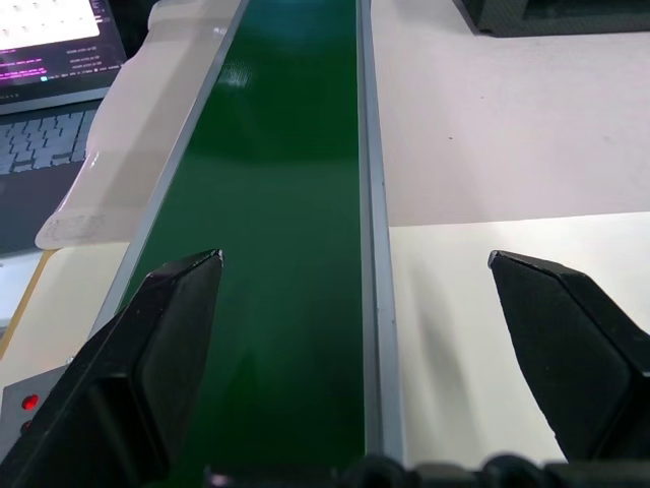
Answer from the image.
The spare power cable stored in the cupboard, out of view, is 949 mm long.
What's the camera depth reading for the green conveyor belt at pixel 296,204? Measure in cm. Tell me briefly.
14.2 centimeters.
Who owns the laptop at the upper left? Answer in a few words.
I can't tell from the photo.
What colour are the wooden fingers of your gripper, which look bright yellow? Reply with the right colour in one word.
Black
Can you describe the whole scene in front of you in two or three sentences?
A long green belt with grey metal rails runs away from me across a pale work surface, and nothing is resting on the part I can see. My two black gripper fingers are open in the foreground. Part of a laptop is visible at the upper left, and a dark object sits at the upper right.
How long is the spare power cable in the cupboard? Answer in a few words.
949 mm
